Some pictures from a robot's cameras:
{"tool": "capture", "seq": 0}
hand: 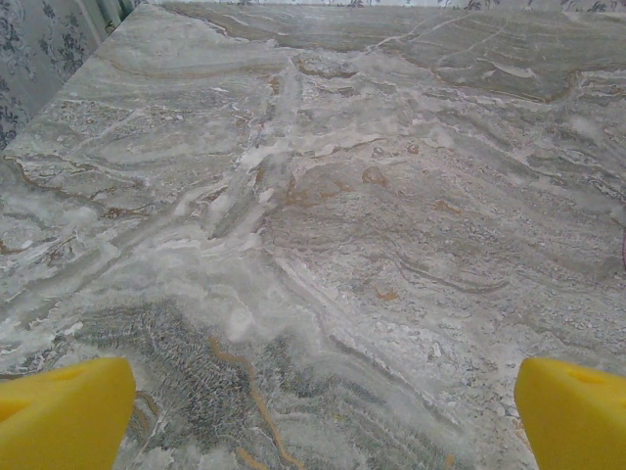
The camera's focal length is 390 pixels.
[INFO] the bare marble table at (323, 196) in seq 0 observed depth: 21 cm
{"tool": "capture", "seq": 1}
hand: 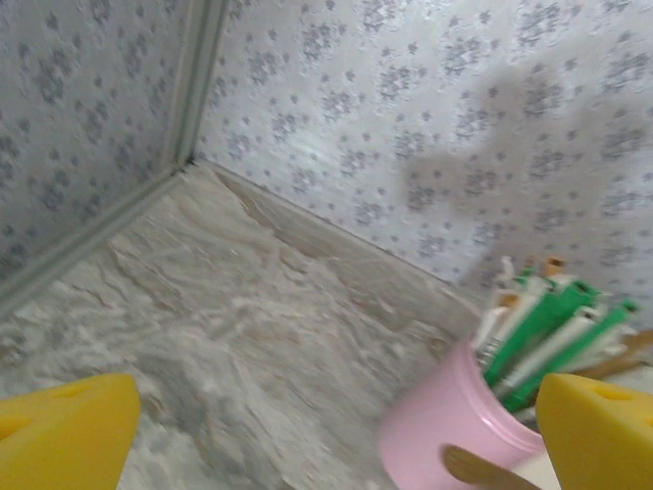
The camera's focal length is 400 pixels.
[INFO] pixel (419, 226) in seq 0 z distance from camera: 19 cm
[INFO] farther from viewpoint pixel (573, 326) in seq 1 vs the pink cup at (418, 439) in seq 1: The pink cup at (418, 439) in seq 1
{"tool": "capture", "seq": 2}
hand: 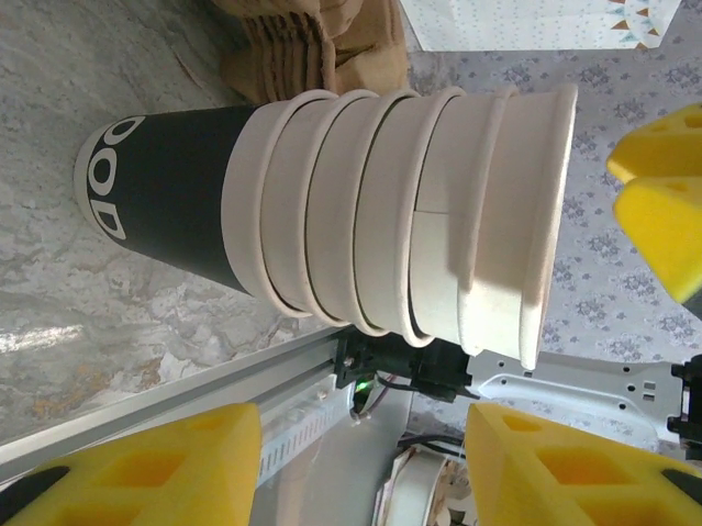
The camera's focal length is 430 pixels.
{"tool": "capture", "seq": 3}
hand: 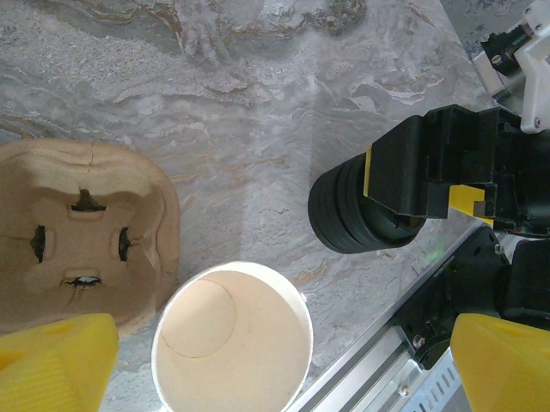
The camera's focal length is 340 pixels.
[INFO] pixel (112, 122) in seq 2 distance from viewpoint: 20 cm
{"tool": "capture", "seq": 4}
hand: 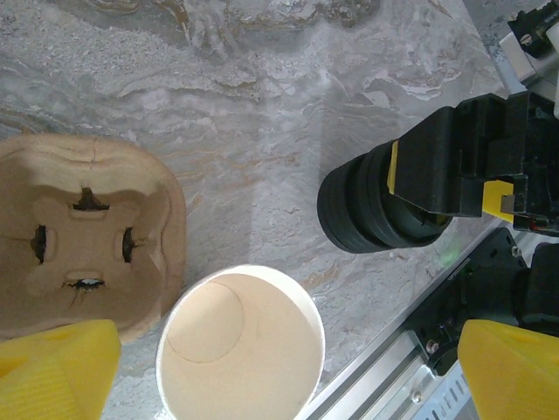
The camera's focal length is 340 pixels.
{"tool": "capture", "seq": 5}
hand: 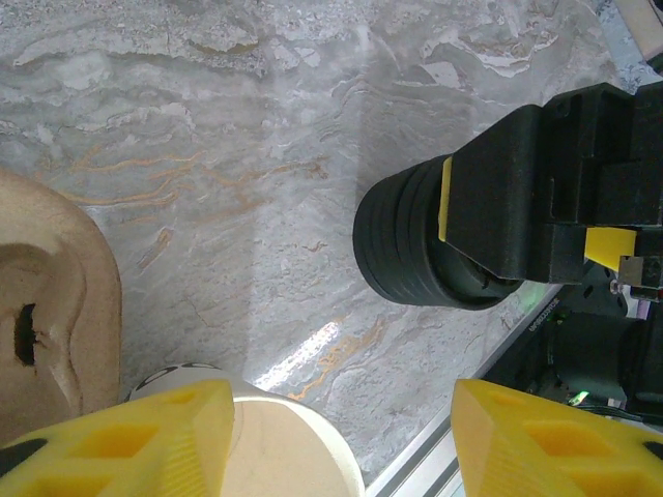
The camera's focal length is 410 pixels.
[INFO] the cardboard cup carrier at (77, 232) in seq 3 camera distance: 21 cm
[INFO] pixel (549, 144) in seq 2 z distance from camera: 10 cm
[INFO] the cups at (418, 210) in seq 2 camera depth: 11 cm
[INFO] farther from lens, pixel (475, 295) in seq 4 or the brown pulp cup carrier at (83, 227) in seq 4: Pixel (475, 295) in seq 4
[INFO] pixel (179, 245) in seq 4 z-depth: 19 cm
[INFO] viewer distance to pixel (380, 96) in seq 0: 27 cm
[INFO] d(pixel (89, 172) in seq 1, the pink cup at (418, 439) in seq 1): 46 cm
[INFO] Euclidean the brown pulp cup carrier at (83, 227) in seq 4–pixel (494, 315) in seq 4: 37 cm
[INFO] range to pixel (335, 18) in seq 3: 39 cm
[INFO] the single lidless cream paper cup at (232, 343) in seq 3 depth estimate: 27 cm
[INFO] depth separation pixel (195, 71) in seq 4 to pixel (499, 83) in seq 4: 18 cm
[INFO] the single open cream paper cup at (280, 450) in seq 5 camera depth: 18 cm
